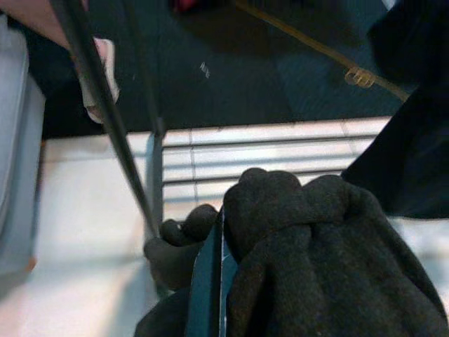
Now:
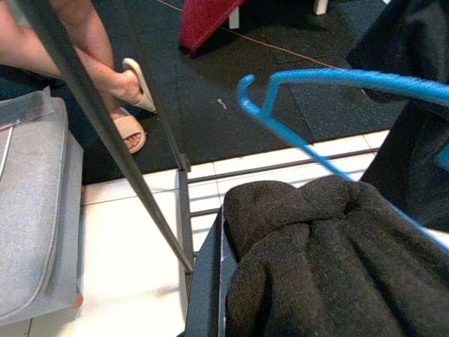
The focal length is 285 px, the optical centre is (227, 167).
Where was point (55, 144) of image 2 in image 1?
[12, 85]
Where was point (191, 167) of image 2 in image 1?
[167, 132]
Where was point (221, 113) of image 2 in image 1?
[203, 79]
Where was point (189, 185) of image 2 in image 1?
[164, 152]
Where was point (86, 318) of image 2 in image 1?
[38, 282]
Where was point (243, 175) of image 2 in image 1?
[221, 146]
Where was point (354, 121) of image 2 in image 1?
[335, 106]
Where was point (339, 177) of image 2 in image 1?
on the gripper
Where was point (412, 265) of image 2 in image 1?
on the gripper
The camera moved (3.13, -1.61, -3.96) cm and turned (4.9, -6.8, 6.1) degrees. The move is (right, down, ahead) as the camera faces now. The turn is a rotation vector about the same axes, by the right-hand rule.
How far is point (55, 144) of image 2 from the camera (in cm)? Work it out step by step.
In image 1: (12, 85)
Lens distortion: small
Corrected for the turn = (12, 85) rotated by (-4.9, 6.8, -6.1) degrees = (58, 135)
Disparity in y = 135 - 144 = -9 px, too small to triangulate
Depth: about 63.8 cm
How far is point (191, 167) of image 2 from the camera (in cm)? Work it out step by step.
In image 1: (167, 132)
Lens distortion: small
Corrected for the turn = (167, 132) rotated by (-4.9, 6.8, -6.1) degrees = (200, 162)
Disparity in x = 200 - 191 = 9 px, too small to triangulate
Depth: about 98.1 cm
